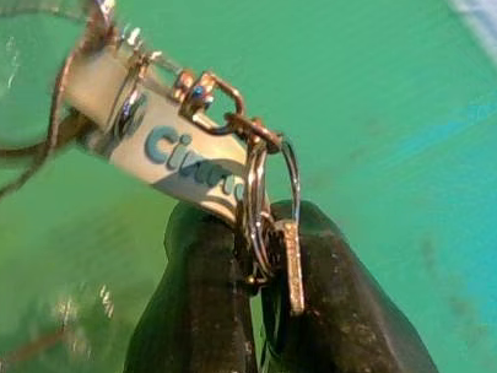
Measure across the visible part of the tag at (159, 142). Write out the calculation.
True span ≈ 3.5 cm
Edges: (70, 70), (236, 204)
Span in the image = √((236 - 70)² + (204 - 70)²) = 213 px
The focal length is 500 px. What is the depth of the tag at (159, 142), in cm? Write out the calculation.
Depth = focal length × true span / span in the image = 500 × 3.5 / 213 = 8.2 cm
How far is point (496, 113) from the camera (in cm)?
12.1
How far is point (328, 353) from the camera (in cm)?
6.2
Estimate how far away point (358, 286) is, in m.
0.068
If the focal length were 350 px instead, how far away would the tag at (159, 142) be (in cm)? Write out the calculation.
Depth = focal length × true span / span in the image = 350 × 3.5 / 213 = 5.8 cm
